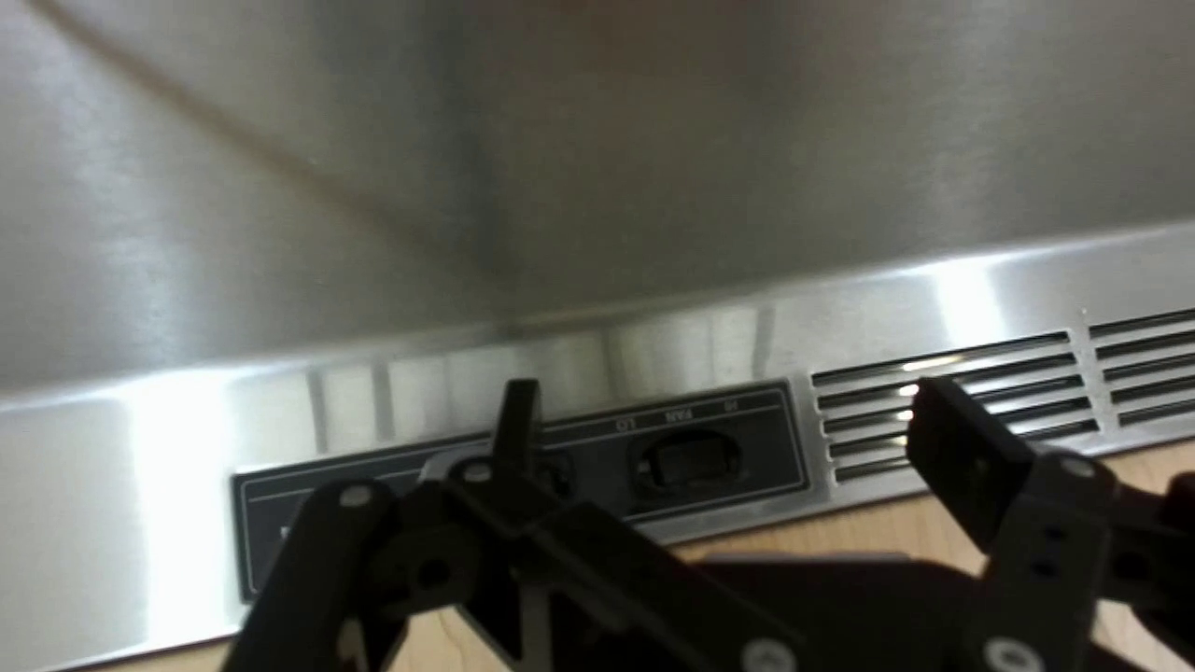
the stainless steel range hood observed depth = 5.3 inches
